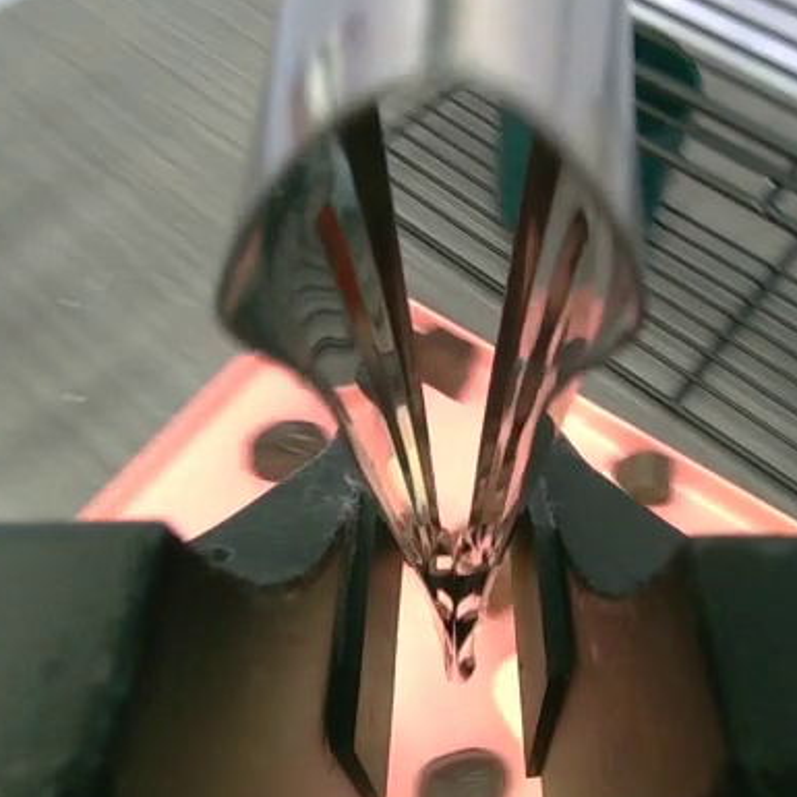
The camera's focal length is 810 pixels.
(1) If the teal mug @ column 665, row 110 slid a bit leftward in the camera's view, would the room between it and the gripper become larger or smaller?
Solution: Smaller.
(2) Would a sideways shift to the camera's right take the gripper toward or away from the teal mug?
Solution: Toward.
